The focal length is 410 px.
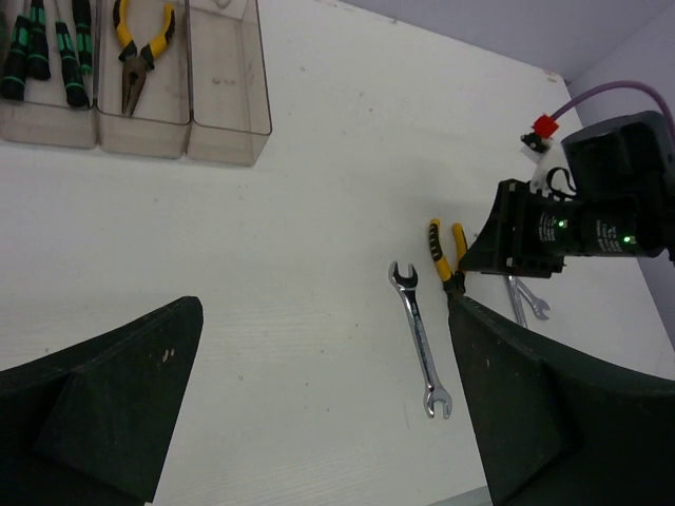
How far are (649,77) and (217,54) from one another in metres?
0.81

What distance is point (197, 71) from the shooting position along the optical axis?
18.60 inches

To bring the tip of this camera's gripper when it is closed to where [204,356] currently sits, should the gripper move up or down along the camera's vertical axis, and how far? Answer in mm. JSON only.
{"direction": "down", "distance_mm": 71}

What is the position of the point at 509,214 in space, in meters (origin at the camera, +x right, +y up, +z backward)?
(0.179, 0.047, -0.433)

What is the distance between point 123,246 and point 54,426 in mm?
332

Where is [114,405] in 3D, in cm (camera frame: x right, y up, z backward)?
(-5.1, -3.3, -9.3)

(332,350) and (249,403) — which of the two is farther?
(332,350)

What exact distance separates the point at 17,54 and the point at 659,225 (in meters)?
0.58

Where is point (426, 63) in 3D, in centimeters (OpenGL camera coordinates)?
(14.2, 32.1, -67.4)

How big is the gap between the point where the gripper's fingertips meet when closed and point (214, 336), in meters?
0.26

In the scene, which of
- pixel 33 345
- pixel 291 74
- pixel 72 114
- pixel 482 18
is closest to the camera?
pixel 33 345

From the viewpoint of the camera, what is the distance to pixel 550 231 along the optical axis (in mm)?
405

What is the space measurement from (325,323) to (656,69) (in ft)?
2.75

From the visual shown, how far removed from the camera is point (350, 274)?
465mm

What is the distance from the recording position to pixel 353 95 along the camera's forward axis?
0.57 metres

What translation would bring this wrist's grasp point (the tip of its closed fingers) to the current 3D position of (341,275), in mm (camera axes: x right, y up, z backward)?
(7, -2, -309)

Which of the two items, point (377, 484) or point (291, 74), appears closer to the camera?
point (377, 484)

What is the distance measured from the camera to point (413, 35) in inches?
27.13

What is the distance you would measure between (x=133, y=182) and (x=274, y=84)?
0.732 feet

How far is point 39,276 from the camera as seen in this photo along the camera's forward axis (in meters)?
0.33

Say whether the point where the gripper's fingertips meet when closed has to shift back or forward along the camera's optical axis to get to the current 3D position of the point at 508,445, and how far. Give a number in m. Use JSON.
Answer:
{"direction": "back", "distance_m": 0.052}

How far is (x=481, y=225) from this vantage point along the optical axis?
588mm

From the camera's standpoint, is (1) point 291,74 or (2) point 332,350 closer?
(2) point 332,350

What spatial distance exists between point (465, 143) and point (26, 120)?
55.1 centimetres

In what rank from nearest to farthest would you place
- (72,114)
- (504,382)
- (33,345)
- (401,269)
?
(504,382)
(33,345)
(72,114)
(401,269)

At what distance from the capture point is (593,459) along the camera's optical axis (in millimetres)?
66

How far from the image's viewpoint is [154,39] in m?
0.44
